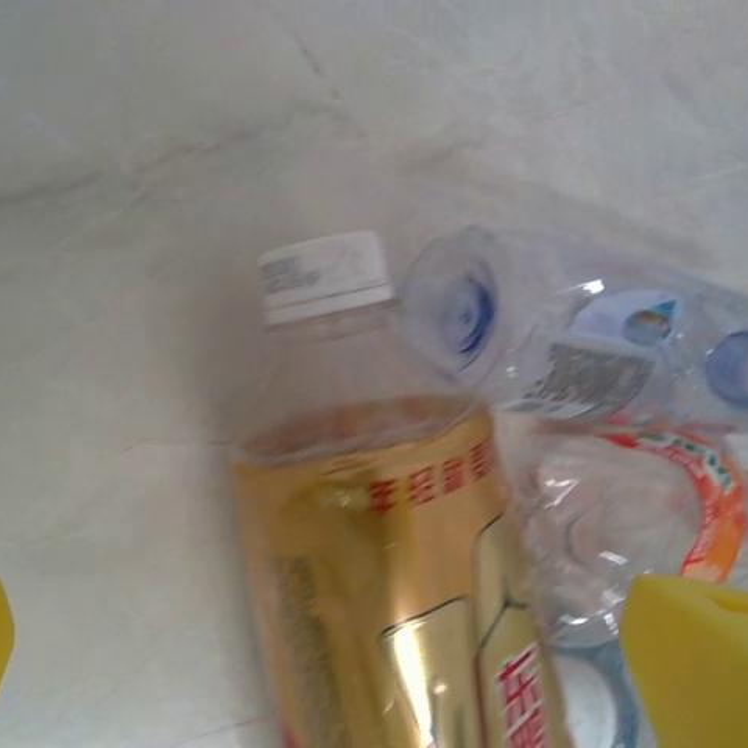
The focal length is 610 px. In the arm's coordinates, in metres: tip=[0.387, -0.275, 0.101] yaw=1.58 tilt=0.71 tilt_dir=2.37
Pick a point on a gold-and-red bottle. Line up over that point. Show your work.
Gold-and-red bottle: at (384, 575)
Where the gripper would land: (158, 519)
Offset right in the picture ≈ 0.026 m
Offset up in the picture ≈ -0.003 m
Picture right, in the arm's axes = (cos(yaw), sin(yaw)) = (cos(1.58), sin(1.58)) = (-0.009, 1.000)
Picture up, in the arm's axes = (-sin(yaw), cos(yaw)) = (-1.000, -0.009)
Move = offset right · picture right + offset up · picture up = 0.026 · (-0.009, 1.000) + (-0.003) · (-1.000, -0.009) = (0.003, 0.026) m
Target = tip + move = (0.387, -0.275) + (0.003, 0.026) = (0.390, -0.249) m
Length of the move = √(0.003² + 0.026²) = 0.026 m
Already lined up (within 0.02 m)? 0.026 ≥ 0.02, so no
